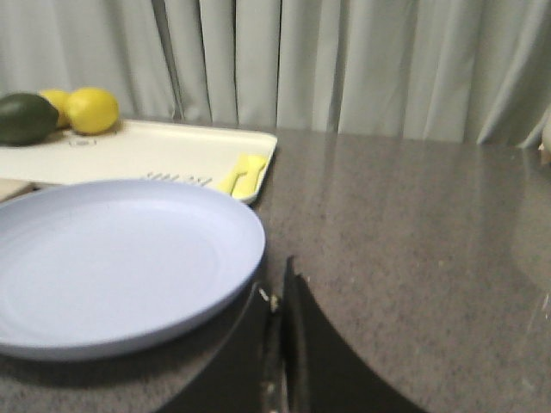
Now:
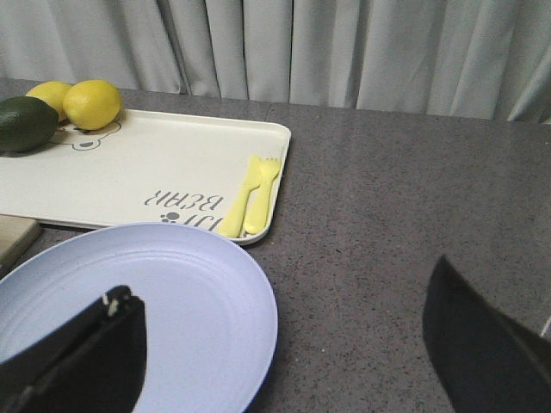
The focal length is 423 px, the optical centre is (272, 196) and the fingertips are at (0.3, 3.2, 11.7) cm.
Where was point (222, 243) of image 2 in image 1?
[213, 195]
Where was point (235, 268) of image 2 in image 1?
[225, 212]
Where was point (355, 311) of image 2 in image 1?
[339, 254]
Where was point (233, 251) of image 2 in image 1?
[224, 200]
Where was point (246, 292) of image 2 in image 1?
[236, 225]
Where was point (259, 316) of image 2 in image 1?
[248, 238]
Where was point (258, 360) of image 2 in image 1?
[246, 266]
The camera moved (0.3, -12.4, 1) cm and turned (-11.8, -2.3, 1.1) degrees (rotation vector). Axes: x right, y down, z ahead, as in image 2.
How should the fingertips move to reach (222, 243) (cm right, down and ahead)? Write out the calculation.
Match in image 1: (213, 195)
Lens distortion: small
With the camera's turn undone = (213, 195) rotated by (11.8, 2.3, -1.1) degrees = (228, 108)
Disparity in y = 108 - 243 = -135 px
Pixels from centre = 108 - 196 = -88 px
Depth = (focal length * move down - pixels from centre * move ahead) / disparity = (423 * (-12.4) - (-88) * 1) / (-135) = (-5245.2 - (-88)) / (-135) = -5157.2 / (-135) = 38.2 cm
Right of the camera = (x - centre x) * depth / focal length = (222 - 272) * 38.2 / 423 = -4.5 cm
Down from the camera = (y - centre y) * depth / focal length = (243 - 196) * 38.2 / 423 = 4.2 cm
Offset = (right, down, depth) - fingertips = (-4.5, 4.2, 38.2) - (0.3, 3.2, 11.7) = (-4.8, 1.0, 26.5) cm
Would the fingertips close on that exact spot? no
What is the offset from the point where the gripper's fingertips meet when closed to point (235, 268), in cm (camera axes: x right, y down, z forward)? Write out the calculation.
Match in image 1: (225, 212)
Lens distortion: small
With the camera's turn undone = (225, 212) rotated by (11.8, 2.3, -1.1) degrees = (241, 125)
Disparity in y = 125 - 268 = -143 px
Pixels from centre = 125 - 196 = -71 px
Depth = (focal length * move down - pixels from centre * move ahead) / disparity = (423 * (-12.4) - (-71) * 1) / (-143) = (-5245.2 - (-71)) / (-143) = -5174.2 / (-143) = 36.2 cm
Right of the camera = (x - centre x) * depth / focal length = (235 - 272) * 36.2 / 423 = -3.2 cm
Down from the camera = (y - centre y) * depth / focal length = (268 - 196) * 36.2 / 423 = 6.2 cm
Offset = (right, down, depth) - fingertips = (-3.2, 6.2, 36.2) - (0.3, 3.2, 11.7) = (-3.5, 3.0, 24.5) cm
Would the fingertips close on that exact spot? no
